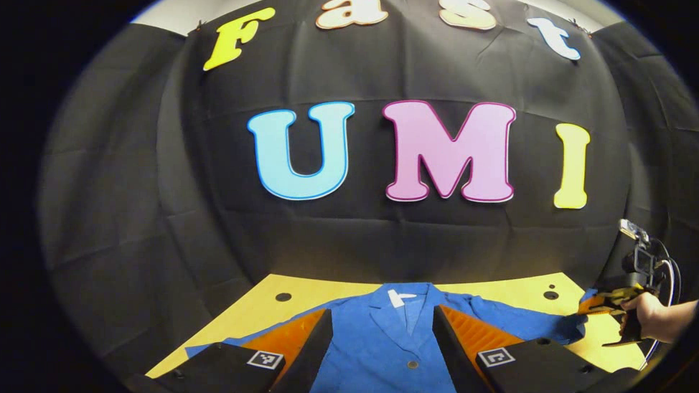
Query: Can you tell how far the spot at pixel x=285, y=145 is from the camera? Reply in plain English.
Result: Around 64.3 cm.
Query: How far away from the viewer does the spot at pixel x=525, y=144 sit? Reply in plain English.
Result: Roughly 46.2 cm from the viewpoint.
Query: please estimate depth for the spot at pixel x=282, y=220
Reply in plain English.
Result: 71.7 cm or so.
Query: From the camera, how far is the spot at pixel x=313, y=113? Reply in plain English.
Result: It's roughly 60.3 cm from the lens.
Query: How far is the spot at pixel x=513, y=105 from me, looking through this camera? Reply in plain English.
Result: Approximately 44.8 cm.
